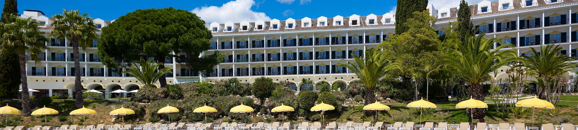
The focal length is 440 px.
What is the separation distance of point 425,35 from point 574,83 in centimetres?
1956

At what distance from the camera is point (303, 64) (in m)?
61.3

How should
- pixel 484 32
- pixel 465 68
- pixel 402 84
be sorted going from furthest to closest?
pixel 484 32 → pixel 402 84 → pixel 465 68

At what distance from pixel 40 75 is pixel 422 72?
4735 cm

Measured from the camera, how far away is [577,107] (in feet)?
82.8

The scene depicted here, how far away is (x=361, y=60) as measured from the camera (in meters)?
30.0

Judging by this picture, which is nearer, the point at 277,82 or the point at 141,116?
the point at 141,116

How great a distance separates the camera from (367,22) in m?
60.1

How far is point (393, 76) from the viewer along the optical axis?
3631cm

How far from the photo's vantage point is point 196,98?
34.4 meters

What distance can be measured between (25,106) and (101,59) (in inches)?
336

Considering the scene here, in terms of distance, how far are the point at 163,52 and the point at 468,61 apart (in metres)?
24.6

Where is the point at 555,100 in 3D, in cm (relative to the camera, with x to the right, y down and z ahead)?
(1759, 235, 2930)

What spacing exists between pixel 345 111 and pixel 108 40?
21474 mm

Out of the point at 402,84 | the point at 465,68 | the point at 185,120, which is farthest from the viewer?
the point at 402,84

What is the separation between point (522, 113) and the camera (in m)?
25.2

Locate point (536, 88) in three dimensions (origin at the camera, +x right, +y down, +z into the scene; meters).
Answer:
(28.31, 2.70, 50.66)

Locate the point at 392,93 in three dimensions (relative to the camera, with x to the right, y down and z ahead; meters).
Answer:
(8.80, 2.44, 37.75)

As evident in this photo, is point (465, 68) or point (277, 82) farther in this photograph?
point (277, 82)

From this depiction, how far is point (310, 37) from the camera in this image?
61094 mm

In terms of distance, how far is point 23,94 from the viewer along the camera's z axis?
32.2 metres

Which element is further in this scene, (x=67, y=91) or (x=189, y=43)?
(x=67, y=91)

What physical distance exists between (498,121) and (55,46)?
52.8 metres
